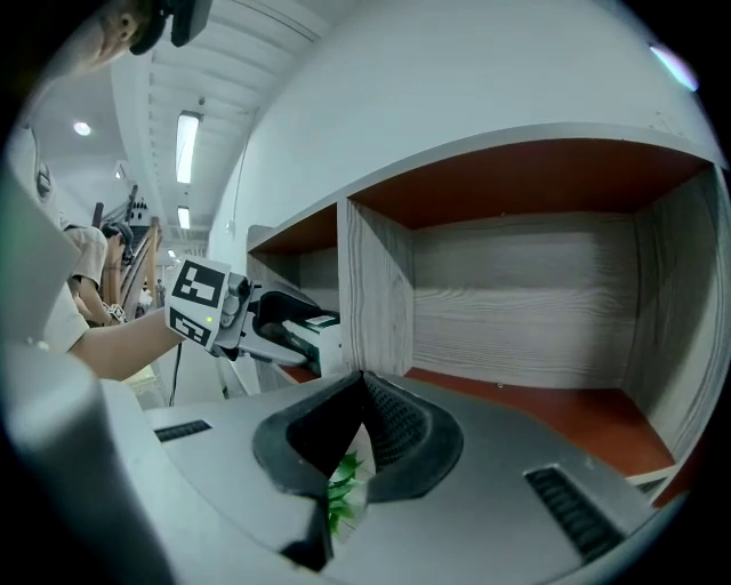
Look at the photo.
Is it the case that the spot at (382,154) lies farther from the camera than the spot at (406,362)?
yep
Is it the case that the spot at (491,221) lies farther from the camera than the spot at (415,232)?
nope
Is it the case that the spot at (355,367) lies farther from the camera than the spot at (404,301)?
nope
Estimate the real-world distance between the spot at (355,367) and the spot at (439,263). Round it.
7 inches
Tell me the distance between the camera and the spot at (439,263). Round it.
9 inches
